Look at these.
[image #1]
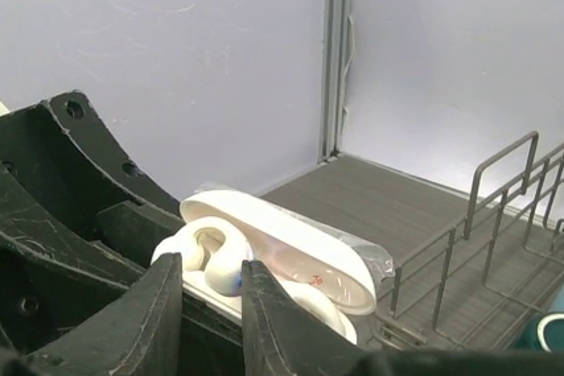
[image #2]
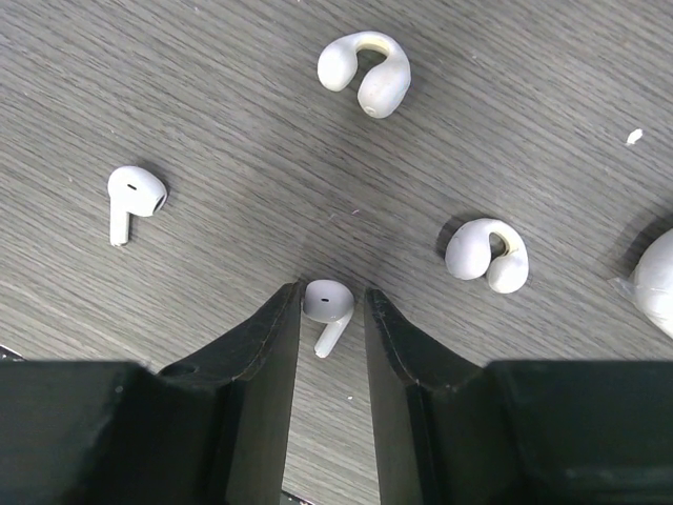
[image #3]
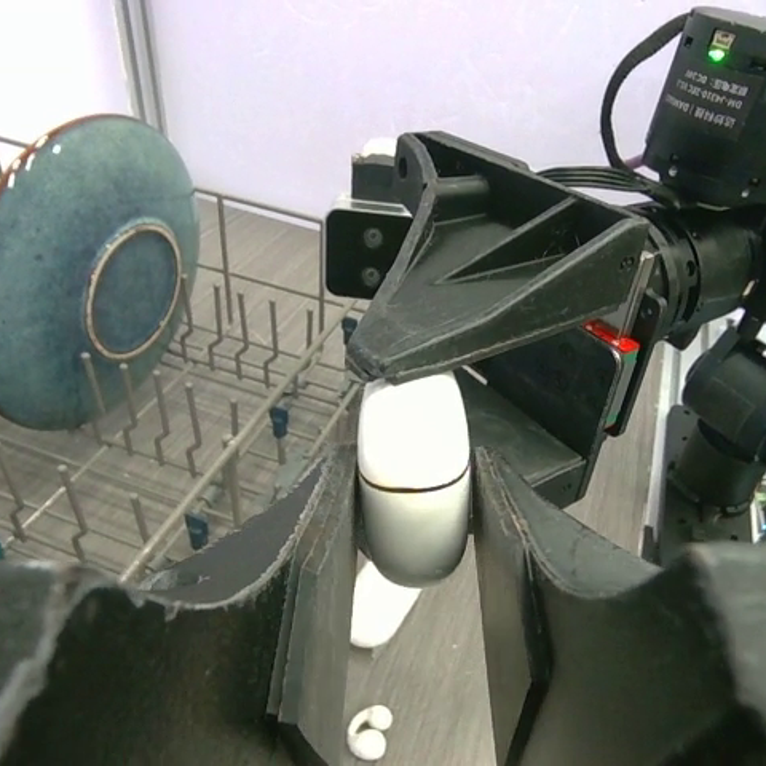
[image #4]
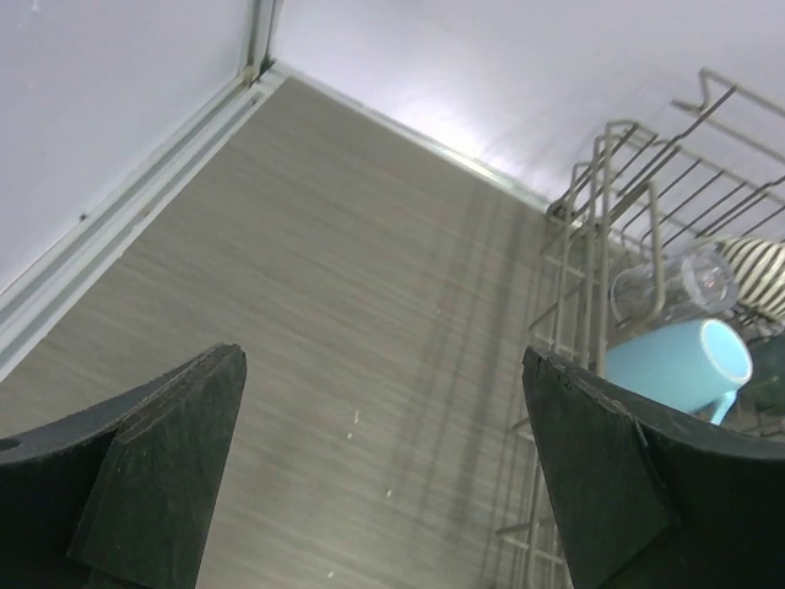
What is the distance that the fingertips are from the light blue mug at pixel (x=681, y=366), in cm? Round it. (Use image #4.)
About 35 centimeters.
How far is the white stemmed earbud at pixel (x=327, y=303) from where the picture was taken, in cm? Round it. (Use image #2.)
About 15 centimeters.
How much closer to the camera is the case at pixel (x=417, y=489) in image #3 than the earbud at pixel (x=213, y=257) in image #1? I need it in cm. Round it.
3 centimeters.
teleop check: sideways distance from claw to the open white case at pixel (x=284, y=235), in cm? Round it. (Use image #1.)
Right by 2 centimeters.
